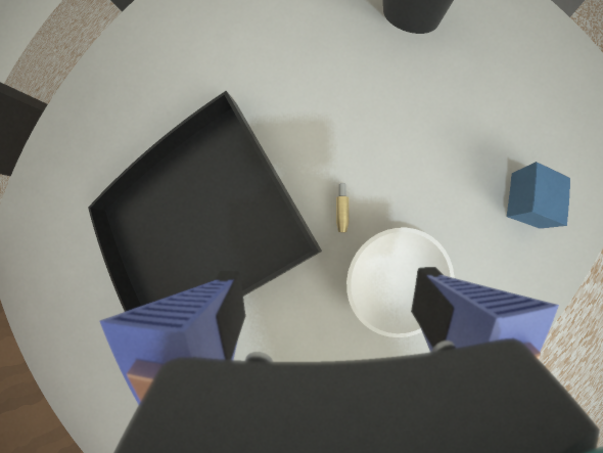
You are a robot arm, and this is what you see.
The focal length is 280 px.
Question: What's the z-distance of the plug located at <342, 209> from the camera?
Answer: 20.7 centimeters.

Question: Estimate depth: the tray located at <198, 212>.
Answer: 23.4 centimeters.

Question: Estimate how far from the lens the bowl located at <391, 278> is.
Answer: 20.3 centimeters.

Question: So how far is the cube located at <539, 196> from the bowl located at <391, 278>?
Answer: 13.2 centimeters.

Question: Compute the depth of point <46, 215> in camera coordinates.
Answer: 28.2 centimeters.

